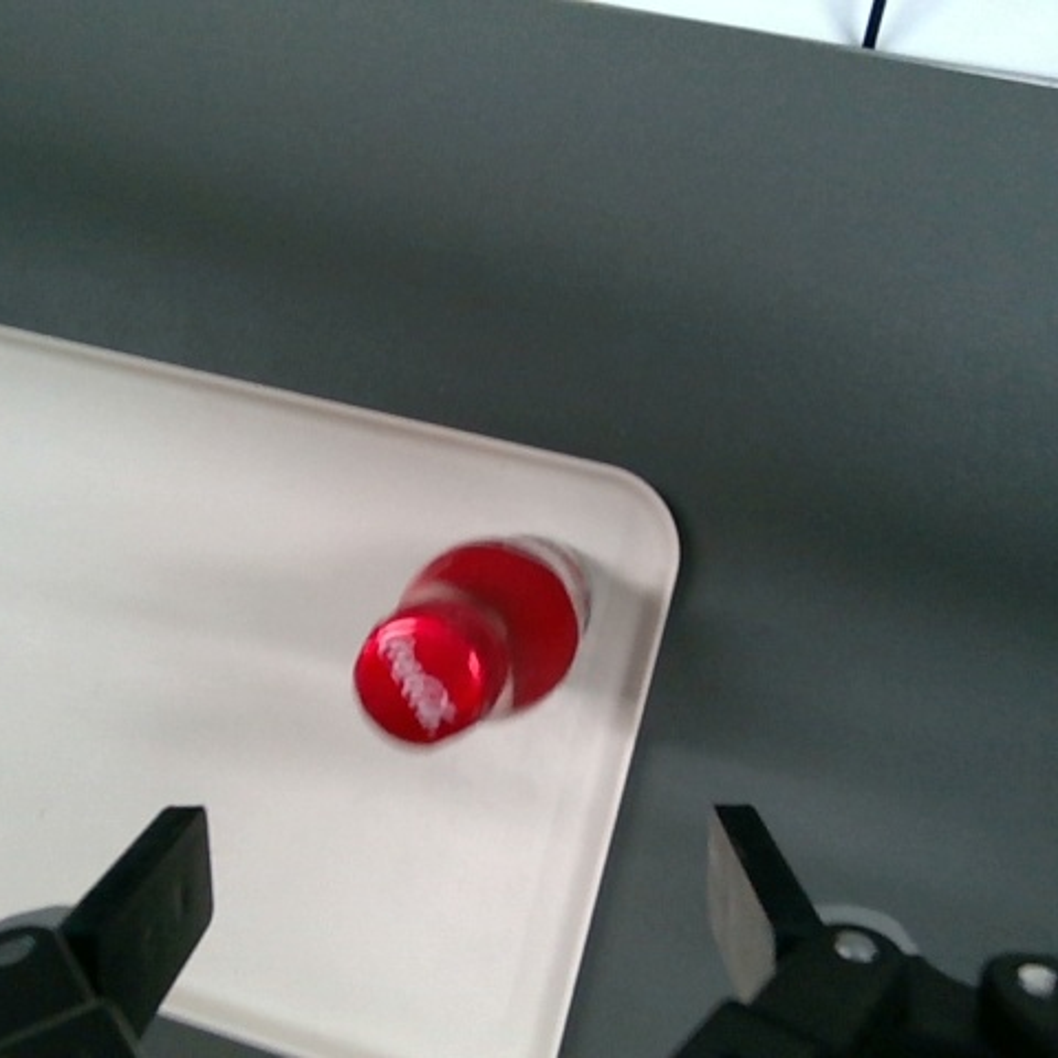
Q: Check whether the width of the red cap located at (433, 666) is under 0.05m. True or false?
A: True
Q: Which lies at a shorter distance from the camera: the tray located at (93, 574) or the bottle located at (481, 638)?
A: That would be the bottle.
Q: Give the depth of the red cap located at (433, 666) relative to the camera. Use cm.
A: The red cap located at (433, 666) sits about 19.9cm away.
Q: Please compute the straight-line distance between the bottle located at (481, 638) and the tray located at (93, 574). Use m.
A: That's roughly 0.245m.
